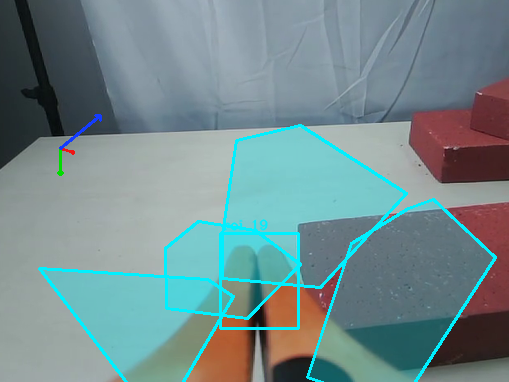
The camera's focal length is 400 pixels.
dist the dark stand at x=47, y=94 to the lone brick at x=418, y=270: 0.689m.
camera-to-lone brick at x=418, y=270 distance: 0.310m.
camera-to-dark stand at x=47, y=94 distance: 0.725m.
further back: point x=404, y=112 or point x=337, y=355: Point x=404, y=112.
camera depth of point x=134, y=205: 0.513m.
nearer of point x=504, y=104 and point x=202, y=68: Point x=504, y=104.
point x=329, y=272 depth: 0.313m.
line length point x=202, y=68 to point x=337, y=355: 0.686m.
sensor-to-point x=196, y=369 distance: 0.063m.
